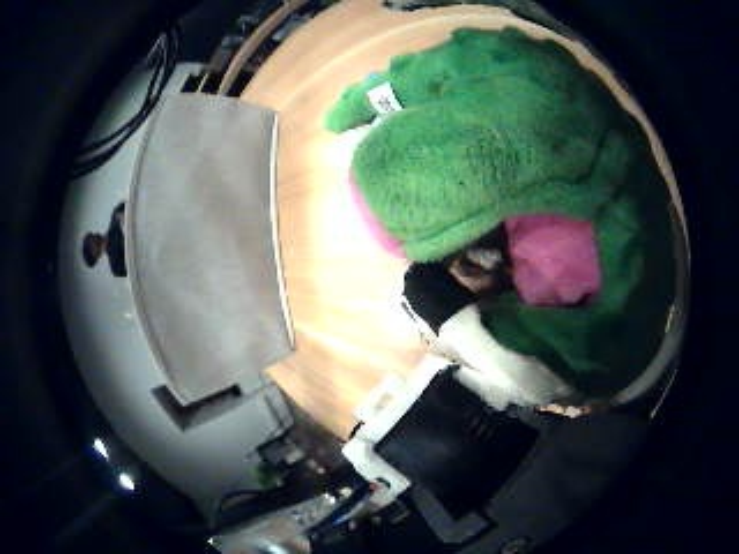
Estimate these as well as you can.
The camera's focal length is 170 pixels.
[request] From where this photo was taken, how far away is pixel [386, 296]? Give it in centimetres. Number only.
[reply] 11.2
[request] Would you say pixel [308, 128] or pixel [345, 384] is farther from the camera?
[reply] pixel [345, 384]
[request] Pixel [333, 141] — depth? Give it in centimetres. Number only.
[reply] 11.2
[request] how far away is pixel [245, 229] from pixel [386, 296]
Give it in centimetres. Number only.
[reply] 14.9
